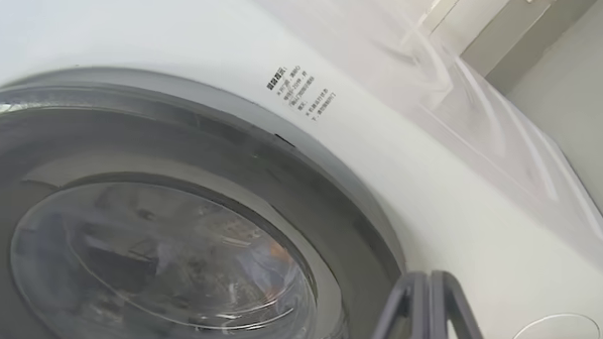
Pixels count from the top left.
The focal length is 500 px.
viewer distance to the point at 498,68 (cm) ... 116.0
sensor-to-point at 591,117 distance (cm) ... 83.8
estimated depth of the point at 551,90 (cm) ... 101.2
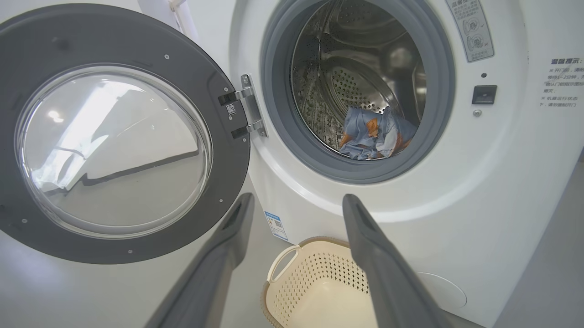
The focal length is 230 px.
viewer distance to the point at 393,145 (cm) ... 44.7
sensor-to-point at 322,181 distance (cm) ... 49.7
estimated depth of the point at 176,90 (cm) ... 39.5
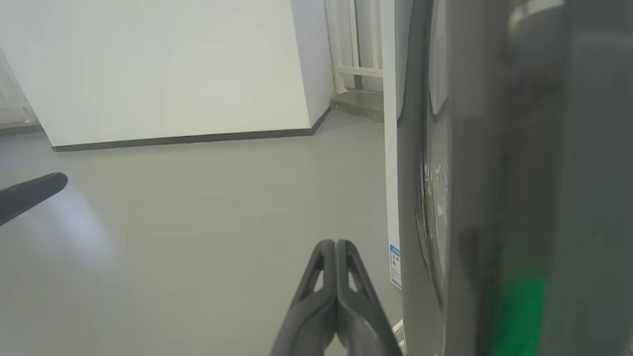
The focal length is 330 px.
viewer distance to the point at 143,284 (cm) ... 88.0
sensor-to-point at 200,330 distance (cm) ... 72.1
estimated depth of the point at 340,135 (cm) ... 187.7
